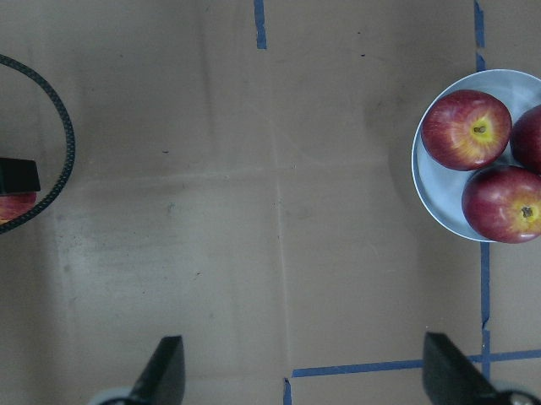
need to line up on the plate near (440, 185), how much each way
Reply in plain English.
Translate 16.8 cm to the right and 5.3 cm up.
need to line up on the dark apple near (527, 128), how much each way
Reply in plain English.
Translate 23.7 cm to the right and 11.0 cm up.
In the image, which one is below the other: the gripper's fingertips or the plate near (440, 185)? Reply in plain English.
The gripper's fingertips appear below the plate near (440, 185) in the image.
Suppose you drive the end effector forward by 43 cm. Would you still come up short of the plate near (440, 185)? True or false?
false
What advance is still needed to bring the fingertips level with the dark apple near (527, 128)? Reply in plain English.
Roughly 23.1 cm.
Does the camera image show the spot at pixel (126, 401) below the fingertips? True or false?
True.
